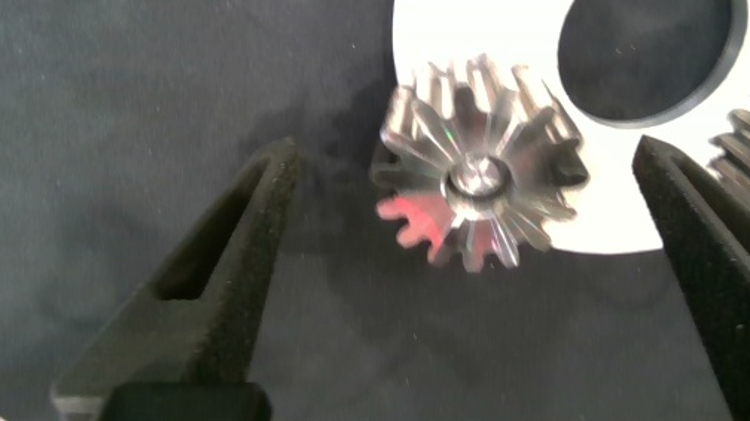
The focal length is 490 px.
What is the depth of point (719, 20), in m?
0.13
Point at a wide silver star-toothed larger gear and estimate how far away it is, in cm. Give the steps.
Pixel: (476, 164)
Opposite edges: (381, 137), (564, 189)
Apparent size = sqrt((564 - 381)^2 + (189 - 137)^2) = 190 px
True size: about 4.2 cm
Depth = focal length * true size / apparent size = 490 * 4.2 / 190 = 10.8 cm
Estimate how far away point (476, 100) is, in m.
0.10
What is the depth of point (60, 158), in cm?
15.2
